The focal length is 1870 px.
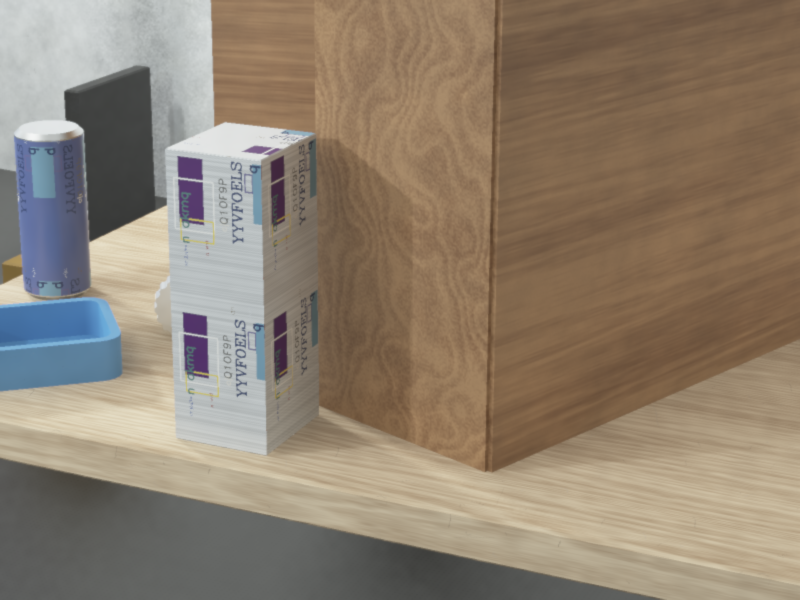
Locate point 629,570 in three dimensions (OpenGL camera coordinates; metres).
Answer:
(0.132, -0.155, -1.072)

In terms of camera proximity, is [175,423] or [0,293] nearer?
[175,423]

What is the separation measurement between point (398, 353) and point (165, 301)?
251mm

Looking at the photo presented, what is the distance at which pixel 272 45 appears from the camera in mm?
1524

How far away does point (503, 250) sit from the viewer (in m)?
1.121

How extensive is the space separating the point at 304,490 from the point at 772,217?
1.335ft

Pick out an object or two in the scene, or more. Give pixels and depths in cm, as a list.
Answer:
- box (244,285): 115.3 cm

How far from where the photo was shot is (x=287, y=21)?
4.971 feet

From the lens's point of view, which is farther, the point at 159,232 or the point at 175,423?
the point at 159,232

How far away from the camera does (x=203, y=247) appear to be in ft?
3.798

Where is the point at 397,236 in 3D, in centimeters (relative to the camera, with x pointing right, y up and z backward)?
(-0.2, 4.0, -117.1)

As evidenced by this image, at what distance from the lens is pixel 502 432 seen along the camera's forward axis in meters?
1.162

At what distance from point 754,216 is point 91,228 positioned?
3.189 m

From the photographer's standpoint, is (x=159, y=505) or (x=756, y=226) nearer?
(x=756, y=226)

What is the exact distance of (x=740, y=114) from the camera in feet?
4.155

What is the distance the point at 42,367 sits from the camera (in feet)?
4.231

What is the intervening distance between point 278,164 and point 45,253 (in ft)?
1.210

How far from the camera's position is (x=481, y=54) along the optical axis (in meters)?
1.085
